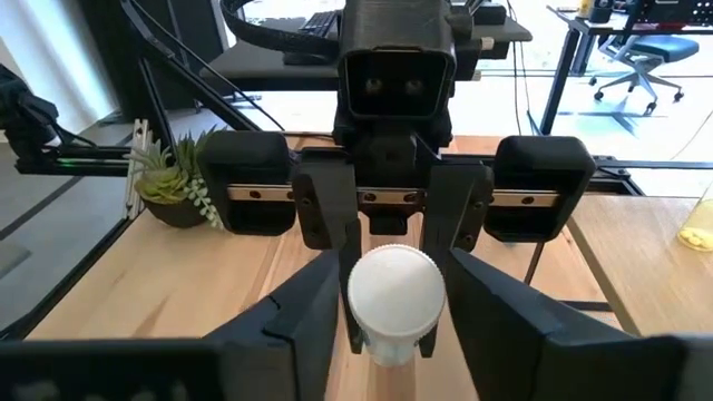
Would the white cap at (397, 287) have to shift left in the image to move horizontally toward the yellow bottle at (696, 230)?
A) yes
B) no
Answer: B)
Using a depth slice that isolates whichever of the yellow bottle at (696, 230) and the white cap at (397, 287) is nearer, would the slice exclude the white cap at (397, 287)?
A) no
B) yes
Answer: A)
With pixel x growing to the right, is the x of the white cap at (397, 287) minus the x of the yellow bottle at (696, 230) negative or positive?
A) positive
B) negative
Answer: B)
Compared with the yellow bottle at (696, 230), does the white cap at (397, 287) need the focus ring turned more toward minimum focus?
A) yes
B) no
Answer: A)
